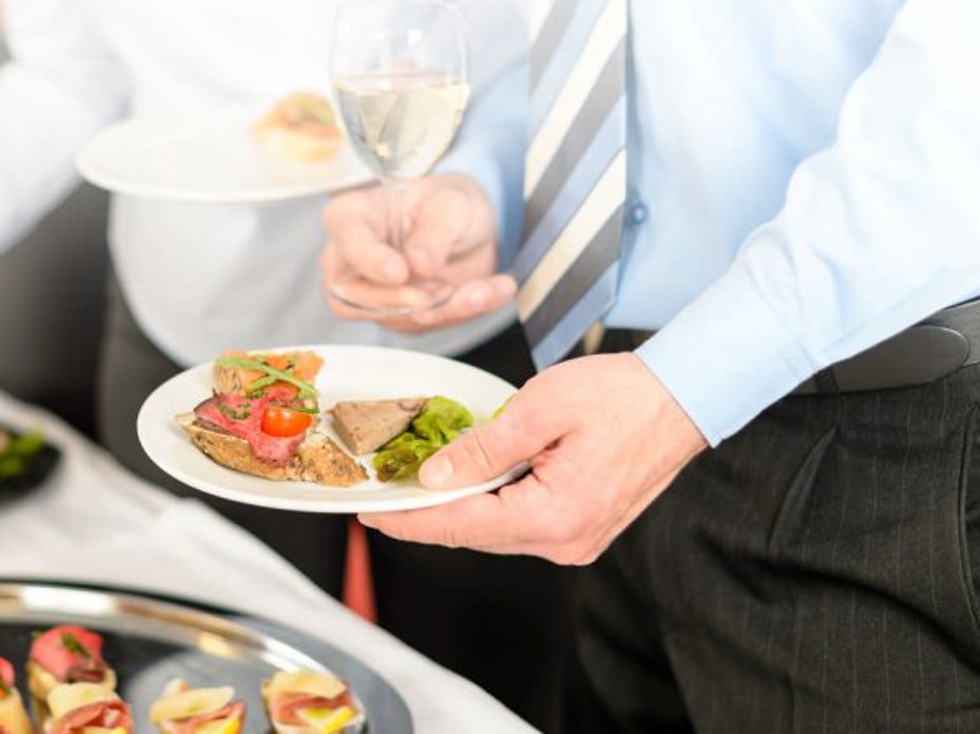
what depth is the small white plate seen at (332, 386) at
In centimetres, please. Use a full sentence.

The range from the camera to the small white plate seen at (332, 386) is 123.5cm.

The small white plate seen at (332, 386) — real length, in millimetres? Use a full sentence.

The physical length of the small white plate seen at (332, 386) comes to roughly 191mm.

